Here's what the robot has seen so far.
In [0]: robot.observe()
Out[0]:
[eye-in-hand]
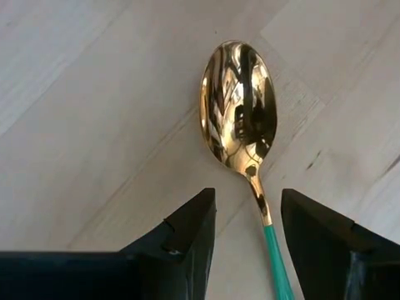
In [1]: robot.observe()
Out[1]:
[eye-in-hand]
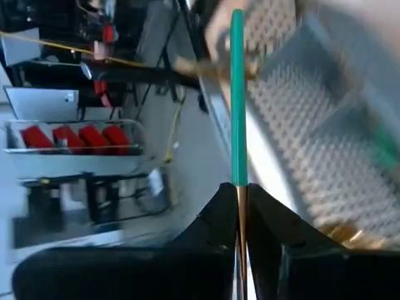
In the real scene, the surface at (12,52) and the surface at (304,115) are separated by 444.5 cm, point to point.
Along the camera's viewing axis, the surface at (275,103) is 29.2 cm out.
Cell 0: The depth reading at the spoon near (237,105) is 10.6 cm.
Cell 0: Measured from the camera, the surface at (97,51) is 11.0 cm away.
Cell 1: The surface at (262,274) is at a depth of 8.0 cm.
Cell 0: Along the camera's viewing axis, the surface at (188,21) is 11.5 cm out.
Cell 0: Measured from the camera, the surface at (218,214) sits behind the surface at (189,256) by 5.9 cm.
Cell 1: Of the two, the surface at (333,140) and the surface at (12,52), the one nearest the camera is the surface at (333,140).
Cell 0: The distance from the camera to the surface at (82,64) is 10.9 cm.
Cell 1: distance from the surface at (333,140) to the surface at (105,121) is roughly 514.3 cm
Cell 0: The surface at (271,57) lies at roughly 12.2 cm from the camera.
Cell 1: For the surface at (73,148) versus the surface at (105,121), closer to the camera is the surface at (73,148).
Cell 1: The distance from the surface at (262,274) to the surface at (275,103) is 23.8 cm.
